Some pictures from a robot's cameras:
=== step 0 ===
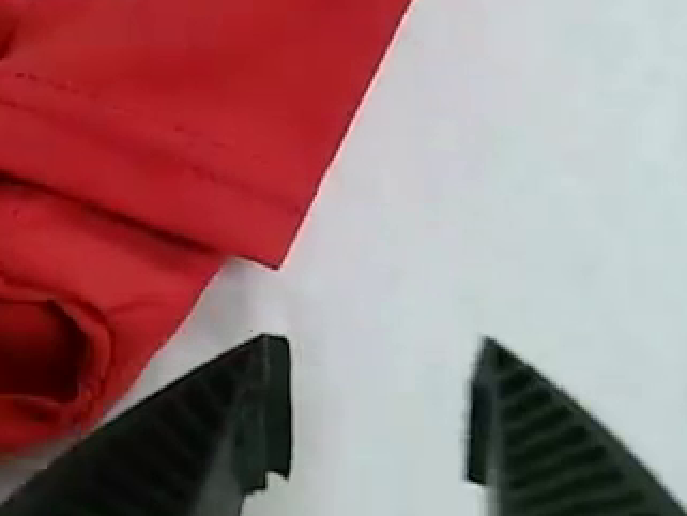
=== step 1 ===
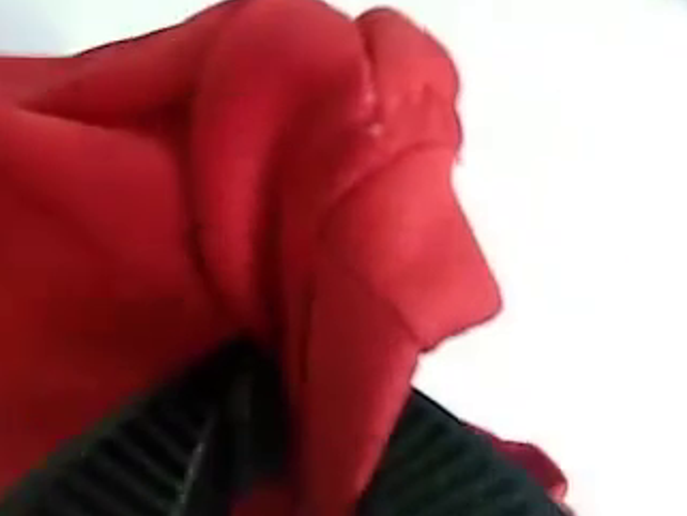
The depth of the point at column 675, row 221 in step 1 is 402 mm.
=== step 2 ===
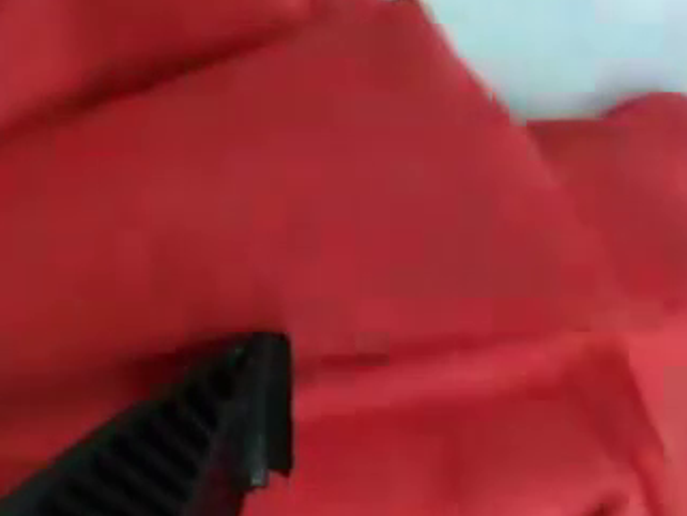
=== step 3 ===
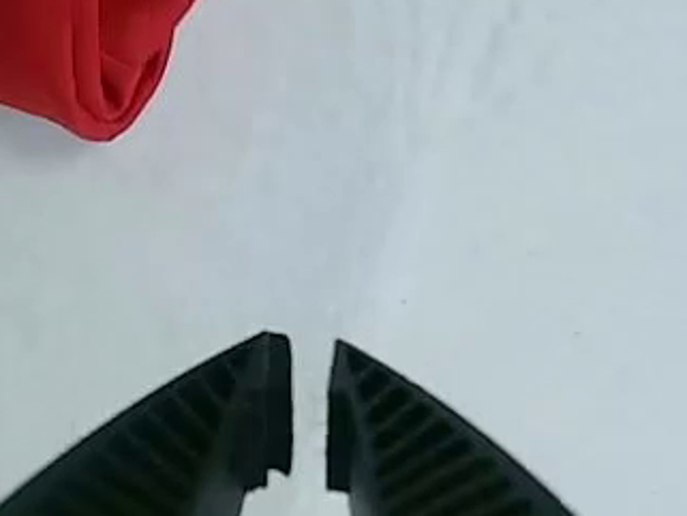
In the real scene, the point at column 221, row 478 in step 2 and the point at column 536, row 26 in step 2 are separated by 101 mm, point to point.
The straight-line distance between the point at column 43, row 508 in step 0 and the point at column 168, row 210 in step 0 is 60 mm.
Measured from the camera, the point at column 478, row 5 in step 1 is 415 mm away.
